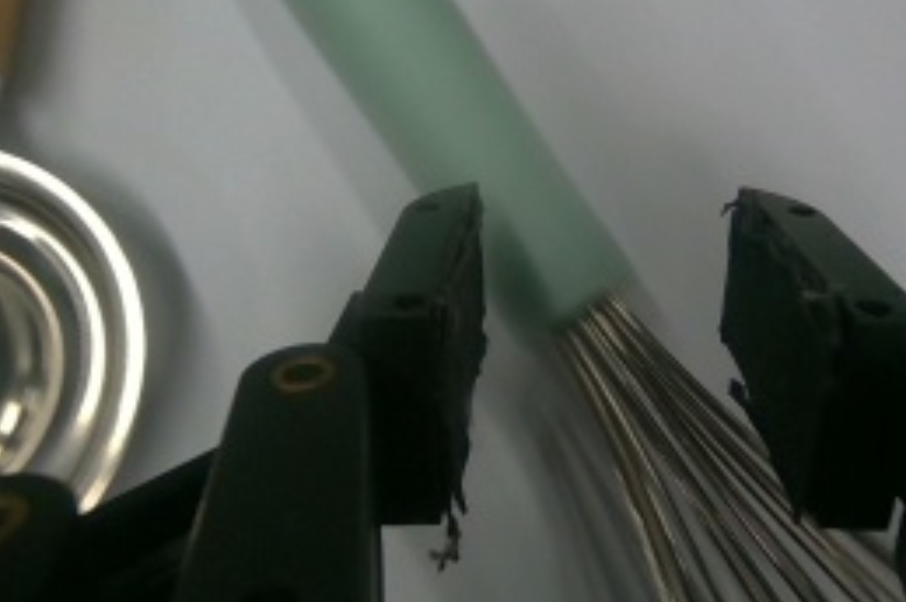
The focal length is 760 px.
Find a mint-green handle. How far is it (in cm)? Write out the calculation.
Position in the image: (379, 15)
Endpoints: (348, 87), (458, 11)
Size in pixels = √((458 - 348)² + (87 - 11)²) = 134 px
Real size ≈ 2.4 cm
Distance = focal length · real size / size in pixels = 760 · 2.4 / 134 = 13.6 cm
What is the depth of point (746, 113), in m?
0.153
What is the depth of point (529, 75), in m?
0.150
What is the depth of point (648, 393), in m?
0.108
